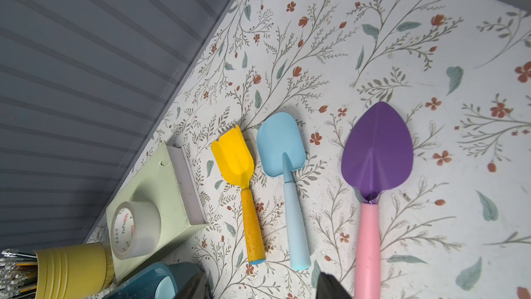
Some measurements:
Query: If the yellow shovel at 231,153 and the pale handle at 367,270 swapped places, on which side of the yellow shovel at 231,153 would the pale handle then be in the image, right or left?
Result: left
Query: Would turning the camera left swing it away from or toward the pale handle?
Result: away from
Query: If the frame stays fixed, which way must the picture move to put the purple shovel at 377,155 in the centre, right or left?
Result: left
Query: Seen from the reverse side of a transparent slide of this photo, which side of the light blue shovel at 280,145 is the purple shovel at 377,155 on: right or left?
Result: left
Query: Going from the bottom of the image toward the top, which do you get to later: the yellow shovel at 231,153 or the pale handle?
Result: the yellow shovel
